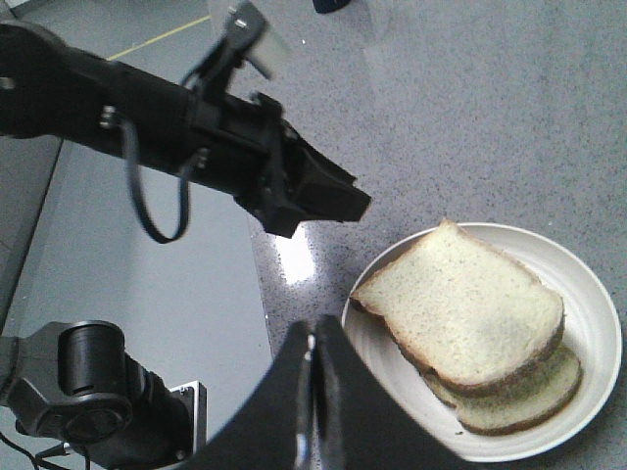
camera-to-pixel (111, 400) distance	38.2 cm.
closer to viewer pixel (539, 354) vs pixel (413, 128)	Pixel (539, 354).
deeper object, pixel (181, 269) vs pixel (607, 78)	Pixel (181, 269).
